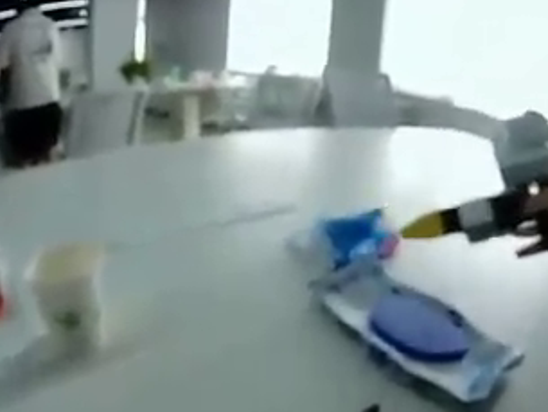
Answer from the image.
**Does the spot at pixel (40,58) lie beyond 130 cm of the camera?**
yes

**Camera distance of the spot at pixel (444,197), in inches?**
30.4 in

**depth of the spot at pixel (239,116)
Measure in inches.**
106.5 in

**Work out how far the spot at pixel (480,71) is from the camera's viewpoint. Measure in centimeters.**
212.7 cm

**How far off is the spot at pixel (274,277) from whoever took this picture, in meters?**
0.427 m

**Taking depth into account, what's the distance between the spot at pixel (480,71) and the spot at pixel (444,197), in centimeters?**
188.6 cm

